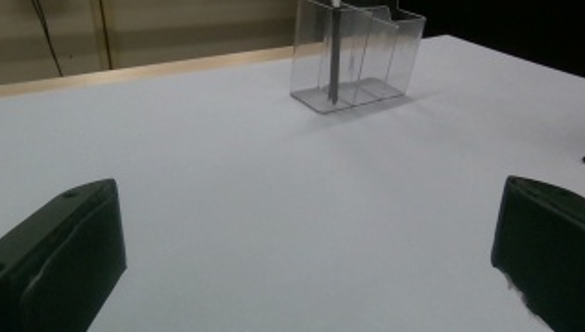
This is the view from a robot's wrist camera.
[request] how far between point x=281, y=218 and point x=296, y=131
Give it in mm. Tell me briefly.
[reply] Just about 121 mm.
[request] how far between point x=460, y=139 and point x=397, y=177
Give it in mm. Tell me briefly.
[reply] Just about 105 mm.
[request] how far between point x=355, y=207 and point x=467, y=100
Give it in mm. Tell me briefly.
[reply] Just about 264 mm.
